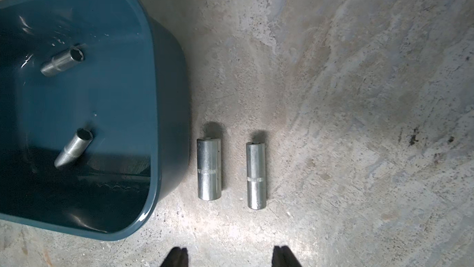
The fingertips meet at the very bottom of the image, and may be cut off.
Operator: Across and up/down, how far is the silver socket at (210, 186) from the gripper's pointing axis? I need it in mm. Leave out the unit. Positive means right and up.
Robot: (-13, -32)
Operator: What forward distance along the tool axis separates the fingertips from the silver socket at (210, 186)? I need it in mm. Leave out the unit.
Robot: 81
